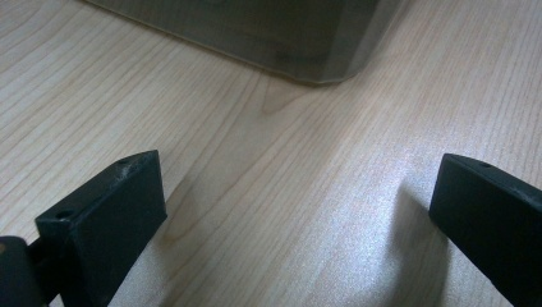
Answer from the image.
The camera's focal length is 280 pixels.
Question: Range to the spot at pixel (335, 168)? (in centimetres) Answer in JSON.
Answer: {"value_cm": 10.4}

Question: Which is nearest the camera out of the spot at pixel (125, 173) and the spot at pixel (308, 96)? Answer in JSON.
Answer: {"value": "spot at pixel (125, 173)"}

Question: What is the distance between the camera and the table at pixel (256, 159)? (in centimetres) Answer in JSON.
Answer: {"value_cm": 10.5}

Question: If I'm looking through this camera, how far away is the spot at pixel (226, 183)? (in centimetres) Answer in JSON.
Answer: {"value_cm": 10.1}

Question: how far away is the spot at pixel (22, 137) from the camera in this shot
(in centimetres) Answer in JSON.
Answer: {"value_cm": 10.8}

